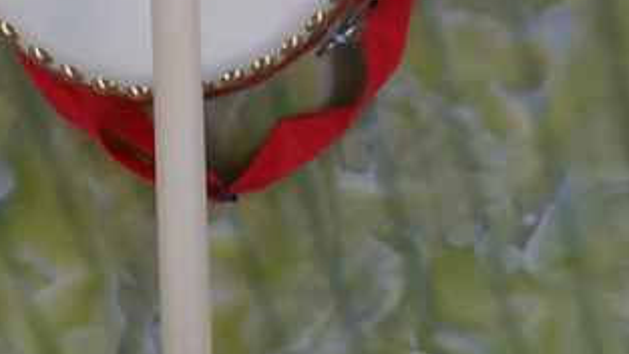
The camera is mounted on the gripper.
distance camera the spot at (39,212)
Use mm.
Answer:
459
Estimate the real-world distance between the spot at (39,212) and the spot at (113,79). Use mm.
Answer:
149
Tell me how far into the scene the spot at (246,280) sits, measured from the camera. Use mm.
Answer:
481
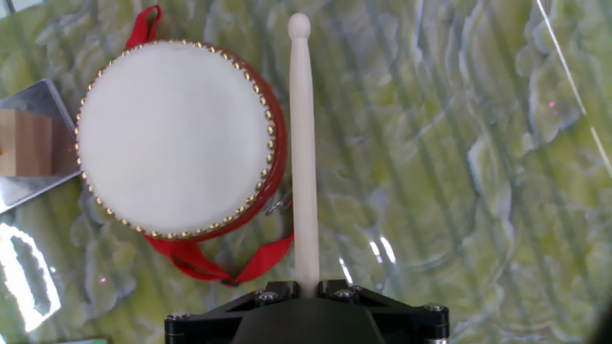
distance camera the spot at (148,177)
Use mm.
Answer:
356
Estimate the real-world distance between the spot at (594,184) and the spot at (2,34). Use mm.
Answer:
664
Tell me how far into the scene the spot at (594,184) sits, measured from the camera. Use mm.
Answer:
477
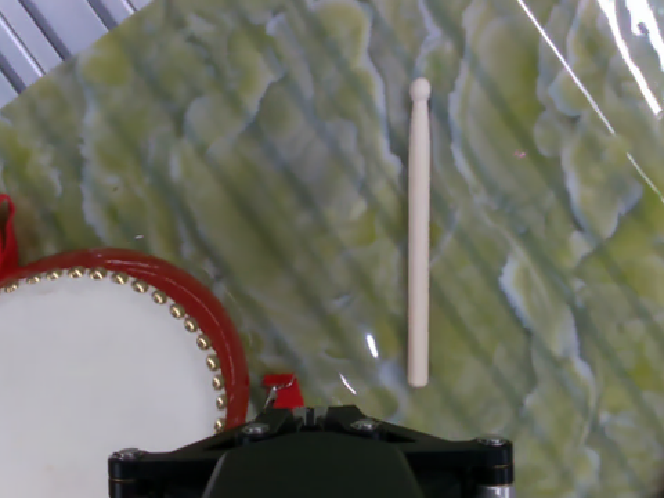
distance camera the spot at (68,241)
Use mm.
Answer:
453
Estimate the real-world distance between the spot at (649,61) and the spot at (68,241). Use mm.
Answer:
450
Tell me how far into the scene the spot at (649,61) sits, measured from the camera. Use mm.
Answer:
476
